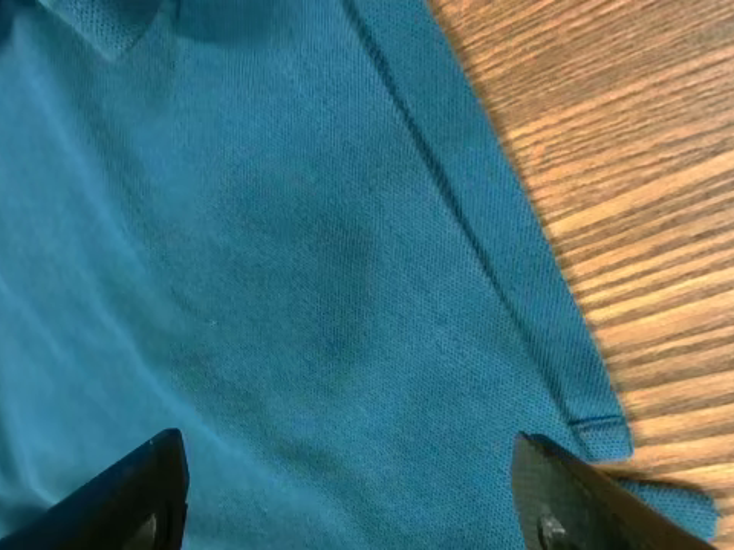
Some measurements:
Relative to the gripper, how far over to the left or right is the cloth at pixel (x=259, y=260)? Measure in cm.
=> Left: 3.4 centimetres
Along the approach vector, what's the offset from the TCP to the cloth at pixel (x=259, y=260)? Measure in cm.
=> 7.7 centimetres
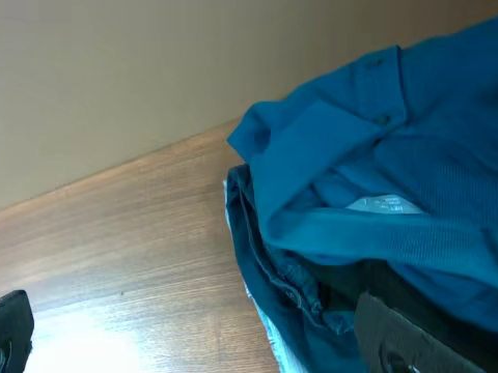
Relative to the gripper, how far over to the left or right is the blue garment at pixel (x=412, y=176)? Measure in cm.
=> Right: 14.3 centimetres
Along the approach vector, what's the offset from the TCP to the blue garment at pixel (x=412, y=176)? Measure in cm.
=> 13.9 centimetres
